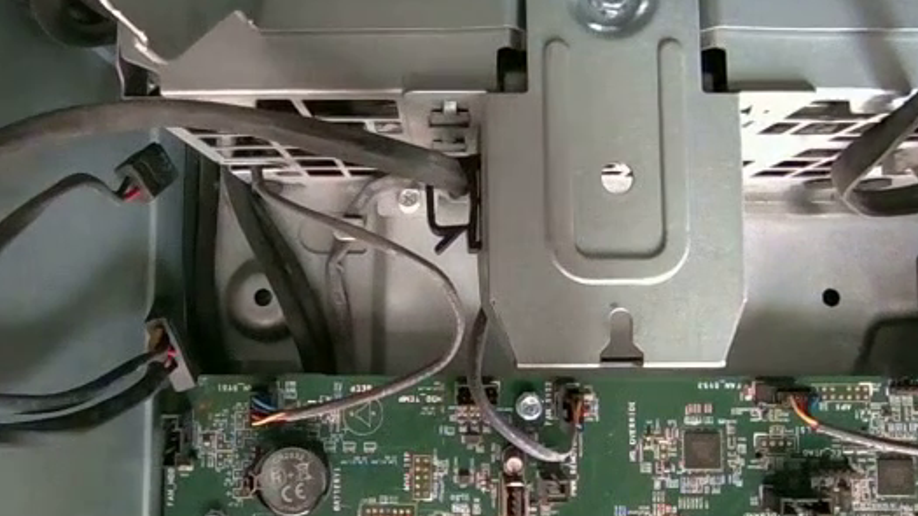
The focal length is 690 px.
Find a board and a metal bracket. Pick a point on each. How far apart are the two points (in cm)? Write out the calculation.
Board: at (700, 511), depth ≈ 20.5 cm
Metal bracket: at (614, 231), depth ≈ 12.8 cm
Offset in the image plane ≈ 9.1 cm
Depth offset = 20.5 - 12.8 = 7.7 cm
Straight-line distance = sqrt(offset in the image plane^2 + depth offset^2) = sqrt(9.1^2 + 7.7^2) = 11.9 cm
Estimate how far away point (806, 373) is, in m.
0.220
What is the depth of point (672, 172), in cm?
12.9
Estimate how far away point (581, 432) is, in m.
0.207
